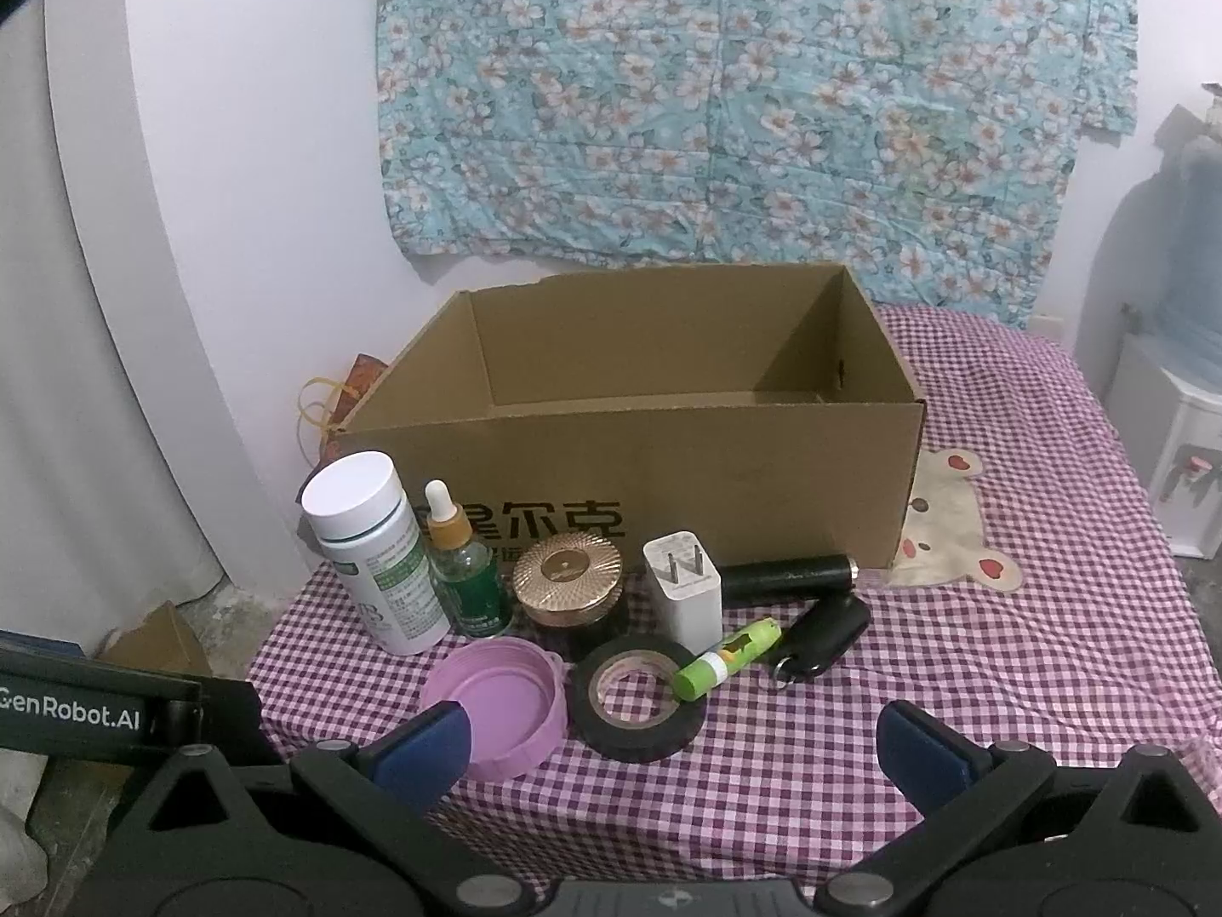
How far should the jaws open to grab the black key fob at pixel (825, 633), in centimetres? about 2.5 cm
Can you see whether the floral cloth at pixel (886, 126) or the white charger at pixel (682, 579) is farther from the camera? the floral cloth
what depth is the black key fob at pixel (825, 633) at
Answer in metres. about 0.265 m
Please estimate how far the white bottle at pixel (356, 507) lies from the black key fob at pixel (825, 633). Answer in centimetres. about 20.8 cm
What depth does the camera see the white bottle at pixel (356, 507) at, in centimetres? about 23.7 cm
